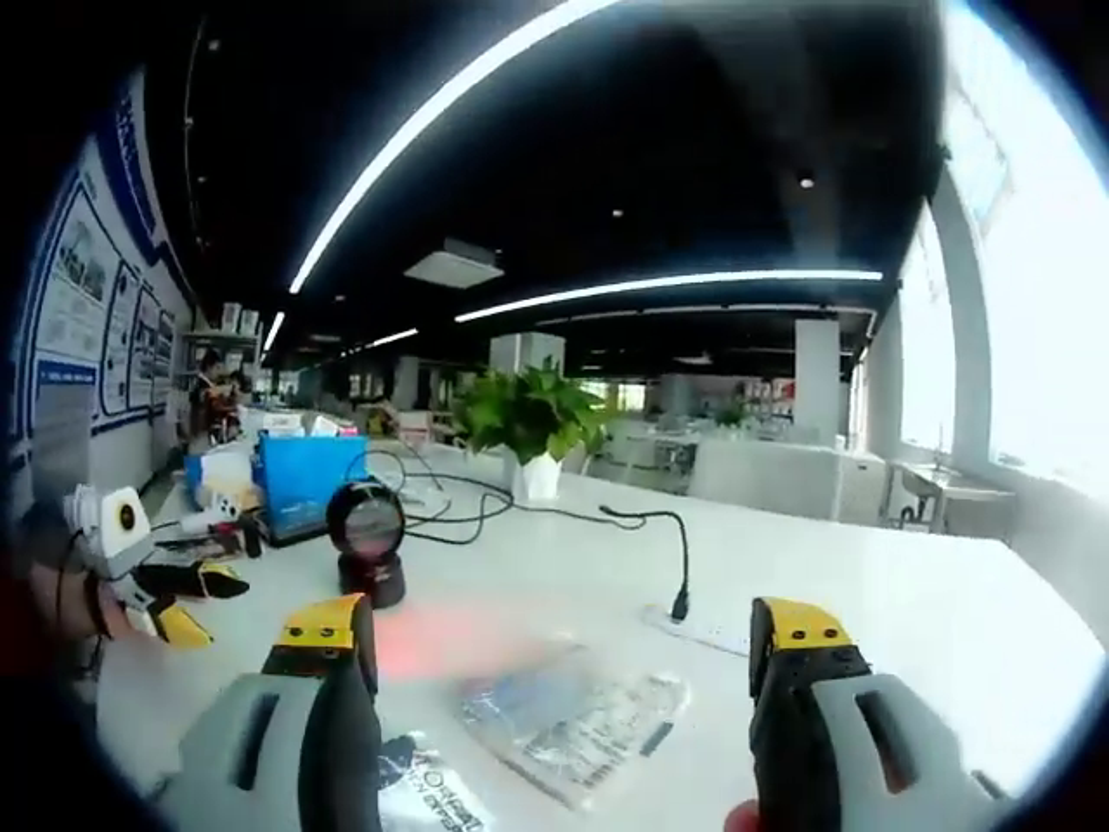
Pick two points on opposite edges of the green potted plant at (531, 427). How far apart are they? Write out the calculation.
Real size ≈ 25.1 cm
Endpoints: (475, 383), (565, 454)
Apparent size = √((565 - 475)² + (454 - 383)²) = 115 px
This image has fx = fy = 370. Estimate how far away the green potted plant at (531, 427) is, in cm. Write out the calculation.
Depth = focal length · real size / apparent size = 370 · 25.1 / 115 = 80.8 cm
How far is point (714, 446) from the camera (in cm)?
102.5
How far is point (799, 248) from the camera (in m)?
2.77
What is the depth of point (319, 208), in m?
2.39
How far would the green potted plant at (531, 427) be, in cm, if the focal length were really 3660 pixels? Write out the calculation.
Depth = focal length · real size / apparent size = 3660 · 25.1 / 115 = 798.8 cm
